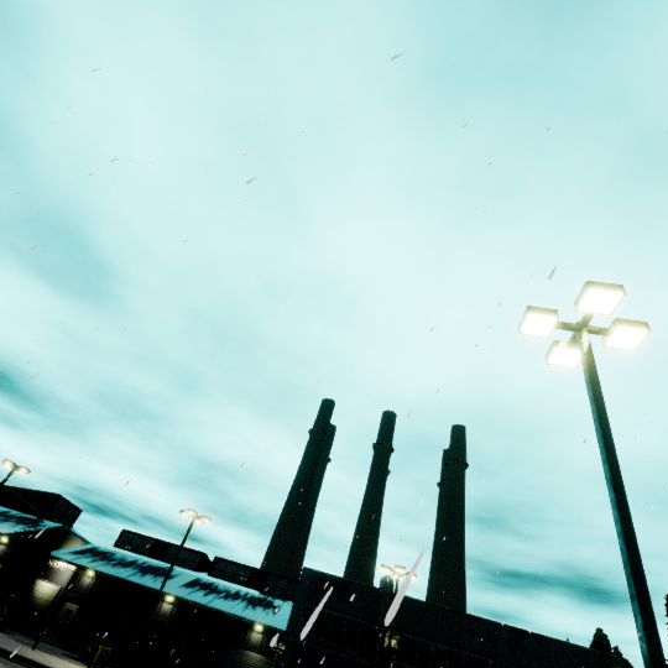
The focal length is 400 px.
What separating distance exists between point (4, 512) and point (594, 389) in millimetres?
50996

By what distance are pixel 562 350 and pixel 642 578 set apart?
16.2 feet

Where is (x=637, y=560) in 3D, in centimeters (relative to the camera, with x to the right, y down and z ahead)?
(432, 322, 558)

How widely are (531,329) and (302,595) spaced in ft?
109

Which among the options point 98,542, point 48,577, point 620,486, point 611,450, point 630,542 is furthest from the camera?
point 98,542

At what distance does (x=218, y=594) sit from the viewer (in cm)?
3714

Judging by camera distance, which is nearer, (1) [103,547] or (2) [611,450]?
(2) [611,450]

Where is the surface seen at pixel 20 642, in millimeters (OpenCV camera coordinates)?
(-21859, 21576, 27822)

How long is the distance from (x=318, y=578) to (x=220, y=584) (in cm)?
1246

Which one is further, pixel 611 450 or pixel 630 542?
pixel 611 450

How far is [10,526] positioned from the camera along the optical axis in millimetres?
35065

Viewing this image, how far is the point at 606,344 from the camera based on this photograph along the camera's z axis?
8.77 metres

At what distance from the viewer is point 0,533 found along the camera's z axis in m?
32.8

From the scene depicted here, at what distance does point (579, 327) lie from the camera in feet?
28.4

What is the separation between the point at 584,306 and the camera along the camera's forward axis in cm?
822

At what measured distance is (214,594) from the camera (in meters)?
36.9

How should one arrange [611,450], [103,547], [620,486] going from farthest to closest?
[103,547], [611,450], [620,486]

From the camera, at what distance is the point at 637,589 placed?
211 inches

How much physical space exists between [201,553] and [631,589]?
48.9m

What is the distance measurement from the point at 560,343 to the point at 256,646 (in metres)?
41.7

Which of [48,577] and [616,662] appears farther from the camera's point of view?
[48,577]

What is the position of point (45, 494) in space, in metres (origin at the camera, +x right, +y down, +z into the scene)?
(-30.18, 16.80, 41.70)

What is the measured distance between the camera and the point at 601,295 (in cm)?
793
